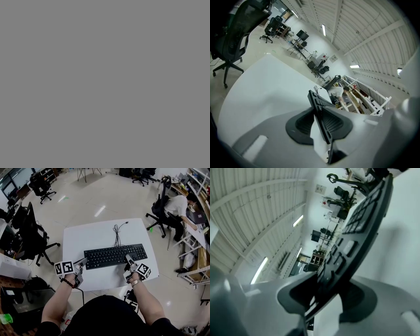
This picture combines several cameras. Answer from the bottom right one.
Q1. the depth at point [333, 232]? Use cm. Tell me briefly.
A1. Looking through the camera, point [333, 232] is about 473 centimeters away.

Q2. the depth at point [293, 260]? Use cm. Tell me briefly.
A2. Looking through the camera, point [293, 260] is about 558 centimeters away.

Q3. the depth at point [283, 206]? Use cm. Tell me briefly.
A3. Looking through the camera, point [283, 206] is about 249 centimeters away.

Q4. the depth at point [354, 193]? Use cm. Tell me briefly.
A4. Looking through the camera, point [354, 193] is about 216 centimeters away.

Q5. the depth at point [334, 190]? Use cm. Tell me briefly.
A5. Looking through the camera, point [334, 190] is about 243 centimeters away.

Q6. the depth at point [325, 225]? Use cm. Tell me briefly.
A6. Looking through the camera, point [325, 225] is about 459 centimeters away.

